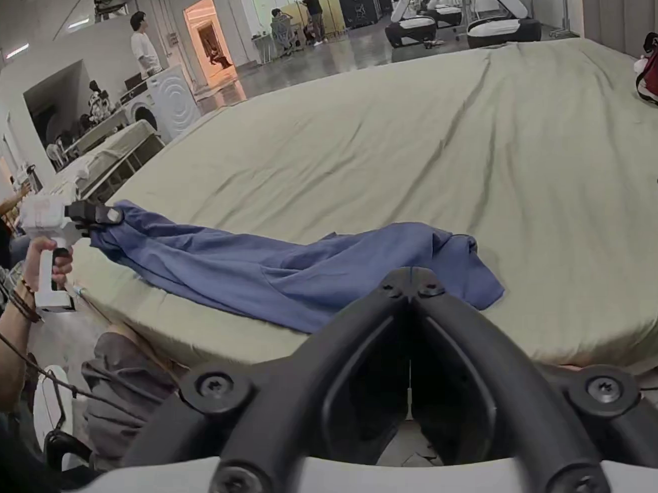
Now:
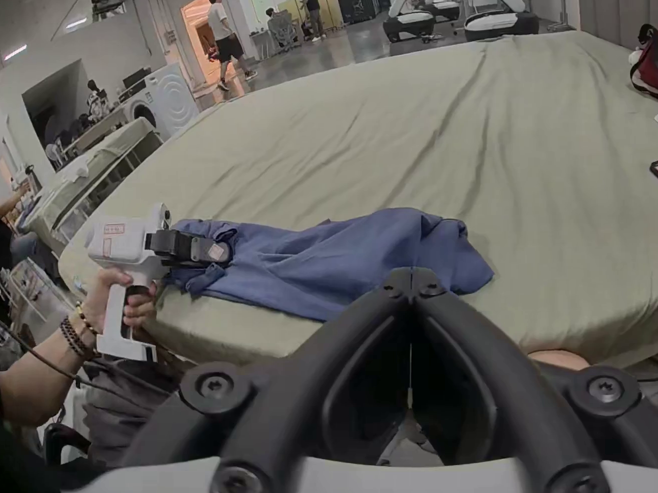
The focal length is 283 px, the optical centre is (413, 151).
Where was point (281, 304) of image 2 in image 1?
[285, 320]
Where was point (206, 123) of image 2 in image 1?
[206, 128]
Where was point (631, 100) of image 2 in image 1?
[637, 109]
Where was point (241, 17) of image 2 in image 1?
[243, 20]
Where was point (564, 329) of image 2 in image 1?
[575, 345]
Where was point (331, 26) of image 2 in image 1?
[333, 30]
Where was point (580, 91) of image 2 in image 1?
[586, 101]
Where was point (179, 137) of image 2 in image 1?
[179, 141]
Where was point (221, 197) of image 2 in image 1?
[223, 206]
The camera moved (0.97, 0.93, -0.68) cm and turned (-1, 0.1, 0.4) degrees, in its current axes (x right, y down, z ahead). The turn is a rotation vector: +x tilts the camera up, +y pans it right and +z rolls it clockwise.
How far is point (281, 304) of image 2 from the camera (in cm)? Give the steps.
Same point in image 1: (285, 320)
Lens distortion: too large to triangulate
Depth by eye ≈ 25.8 cm
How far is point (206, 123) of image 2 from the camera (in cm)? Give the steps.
Same point in image 1: (206, 128)
Lens distortion: too large to triangulate
Depth by eye ≈ 102.3 cm
